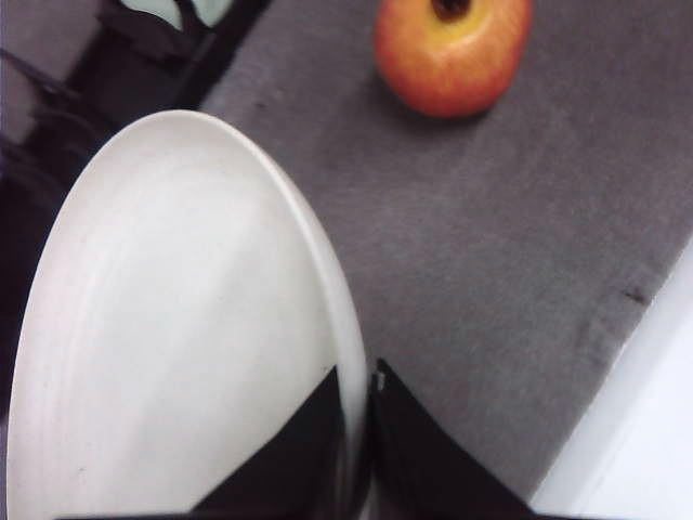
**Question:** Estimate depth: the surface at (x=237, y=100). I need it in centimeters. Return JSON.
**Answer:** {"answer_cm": 33.7}

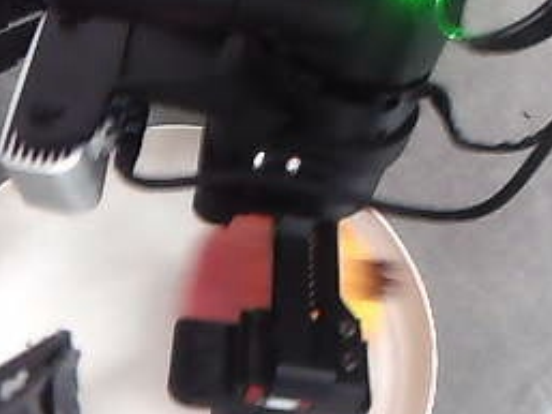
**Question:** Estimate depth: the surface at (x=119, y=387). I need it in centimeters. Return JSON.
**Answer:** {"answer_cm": 40.9}

